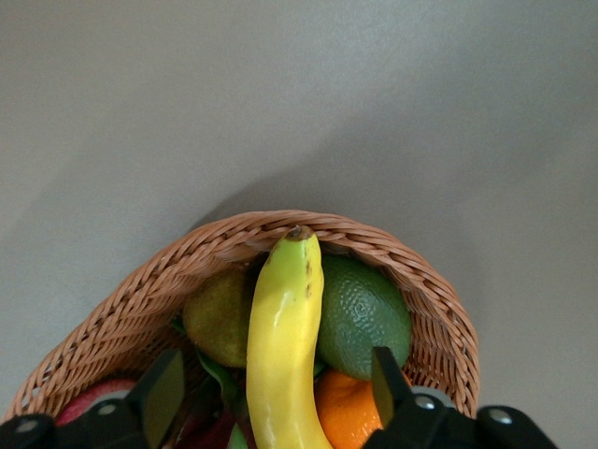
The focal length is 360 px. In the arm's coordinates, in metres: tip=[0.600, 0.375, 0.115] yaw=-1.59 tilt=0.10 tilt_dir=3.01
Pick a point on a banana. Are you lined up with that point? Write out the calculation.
Banana: pixel (284, 354)
Spot straight below the gripper: (280, 327)
Error right in the picture ≈ 0.001 m
Error up in the picture ≈ -0.017 m
Picture right, in the arm's axes = (cos(yaw), sin(yaw)) = (cos(-1.59), sin(-1.59)) = (-0.019, -1.000)
Picture up, in the arm's axes = (-sin(yaw), cos(yaw)) = (1.000, -0.019)
Move = error right × picture right + error up × picture up = 0.001 × (-0.019, -1.000) + (-0.017) × (1.000, -0.019) = (-0.017, -0.001) m
Target = tip + move = (0.600, 0.375) + (-0.017, -0.001) = (0.583, 0.374) m
Distance to move = √((-0.017)² + (-0.001)²) = 0.017 m
Lined up (within 0.02 m)? 0.017 < 0.02, so yes
